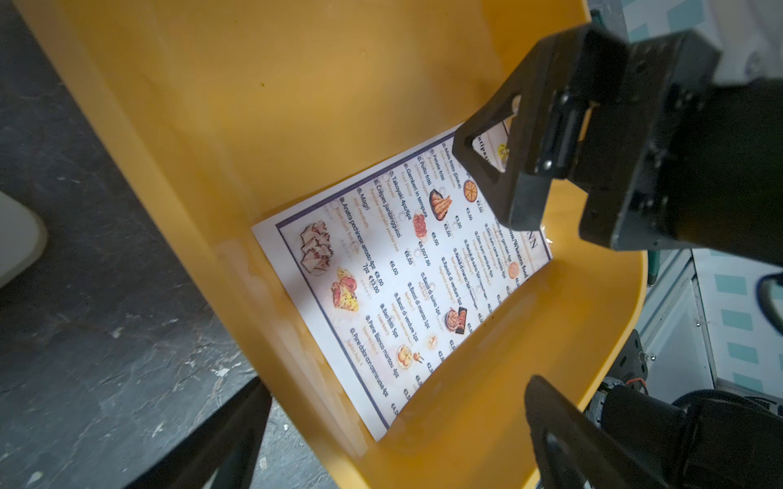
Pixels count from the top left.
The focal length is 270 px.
**would 20 cm of forward travel leave the gripper short of the menu**
no

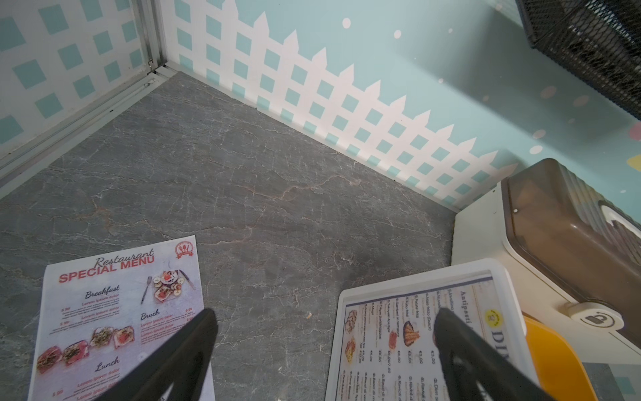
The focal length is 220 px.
**would 4.9 cm of forward travel leave the gripper short of the menu at x=119, y=299**
yes

